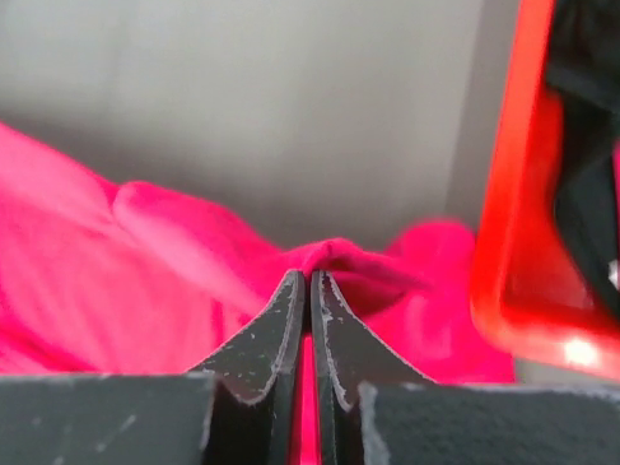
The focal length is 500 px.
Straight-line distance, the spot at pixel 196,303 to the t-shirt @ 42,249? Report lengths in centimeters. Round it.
~13 cm
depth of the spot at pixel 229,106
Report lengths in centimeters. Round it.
~34 cm
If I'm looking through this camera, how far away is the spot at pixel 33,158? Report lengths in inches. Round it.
~13 in
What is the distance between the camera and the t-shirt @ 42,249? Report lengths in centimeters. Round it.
~36 cm
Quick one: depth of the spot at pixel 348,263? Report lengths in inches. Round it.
~6 in
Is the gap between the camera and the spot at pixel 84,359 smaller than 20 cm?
No
